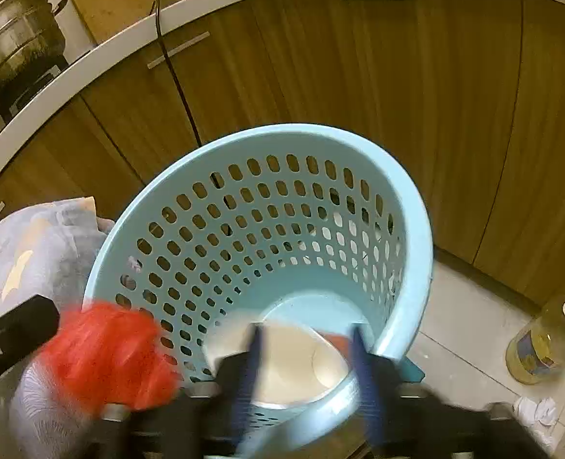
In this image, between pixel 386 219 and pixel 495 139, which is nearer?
pixel 386 219

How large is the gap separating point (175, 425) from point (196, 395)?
13 mm

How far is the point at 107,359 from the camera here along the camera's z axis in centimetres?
11.5

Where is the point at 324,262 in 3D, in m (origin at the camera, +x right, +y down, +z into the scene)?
(0.051, 0.040, 0.364)

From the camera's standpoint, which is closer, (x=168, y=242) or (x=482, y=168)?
(x=168, y=242)

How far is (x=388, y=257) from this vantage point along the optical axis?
0.229 meters

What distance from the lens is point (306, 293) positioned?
39.5 cm

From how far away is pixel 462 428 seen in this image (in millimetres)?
53

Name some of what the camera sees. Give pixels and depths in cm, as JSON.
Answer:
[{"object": "oil bottle", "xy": [552, 340], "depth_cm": 37.5}]

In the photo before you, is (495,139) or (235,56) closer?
(495,139)

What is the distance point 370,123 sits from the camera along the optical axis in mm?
640

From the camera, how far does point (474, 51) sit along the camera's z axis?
330mm

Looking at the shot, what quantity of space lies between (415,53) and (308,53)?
0.889ft

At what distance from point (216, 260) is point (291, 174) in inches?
5.45

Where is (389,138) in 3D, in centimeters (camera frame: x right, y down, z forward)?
(23.6, -21.3, 62.7)

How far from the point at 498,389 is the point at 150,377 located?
2.549 feet

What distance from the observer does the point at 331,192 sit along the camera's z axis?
11.02 inches

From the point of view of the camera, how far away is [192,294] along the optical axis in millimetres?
324
